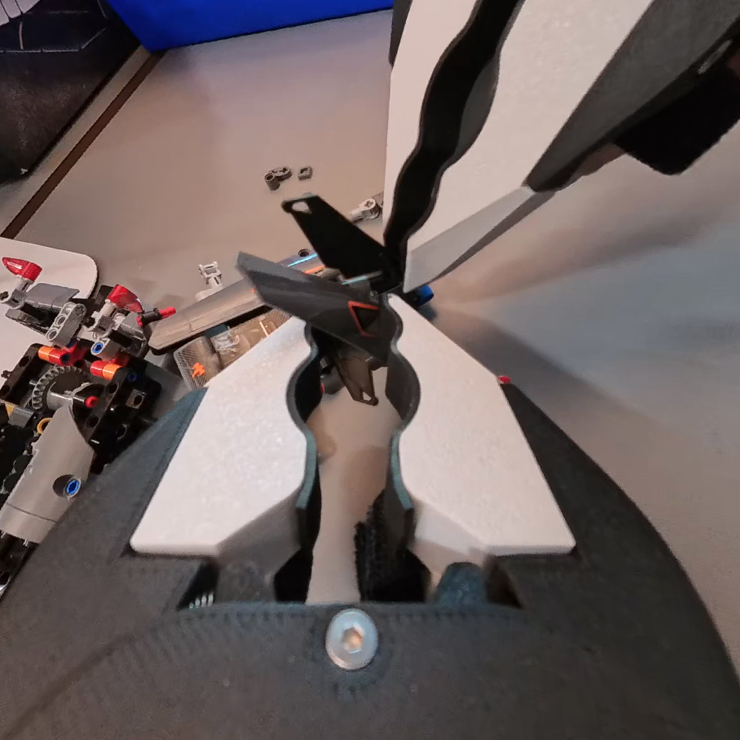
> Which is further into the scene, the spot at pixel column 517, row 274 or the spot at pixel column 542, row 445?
The spot at pixel column 517, row 274
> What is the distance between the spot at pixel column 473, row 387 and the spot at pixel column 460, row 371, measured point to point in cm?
Roughly 0.6 cm
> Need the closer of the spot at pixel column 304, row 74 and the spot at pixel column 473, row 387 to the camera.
The spot at pixel column 473, row 387
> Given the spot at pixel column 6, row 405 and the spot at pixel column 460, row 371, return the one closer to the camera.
The spot at pixel column 460, row 371
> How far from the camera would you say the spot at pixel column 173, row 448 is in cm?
Roughly 7.8 cm
